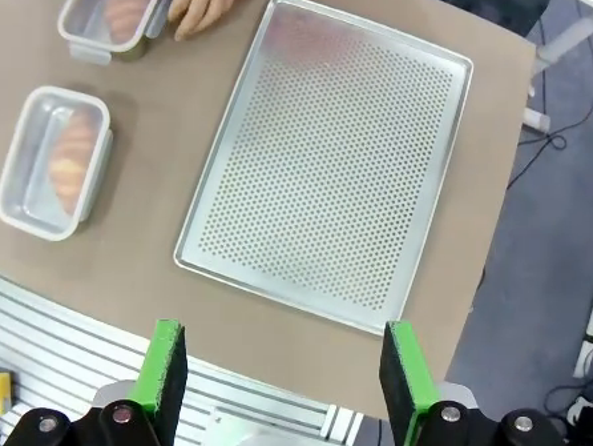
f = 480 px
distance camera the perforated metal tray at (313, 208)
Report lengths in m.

Its depth is about 0.631 meters.

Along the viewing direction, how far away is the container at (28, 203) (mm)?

Approximately 620 millimeters.

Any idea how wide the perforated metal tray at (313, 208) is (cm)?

The perforated metal tray at (313, 208): about 30.9 centimeters.

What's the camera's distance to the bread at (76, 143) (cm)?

Maybe 59.9 centimeters.

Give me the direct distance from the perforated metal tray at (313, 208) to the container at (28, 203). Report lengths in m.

0.404 meters or so.

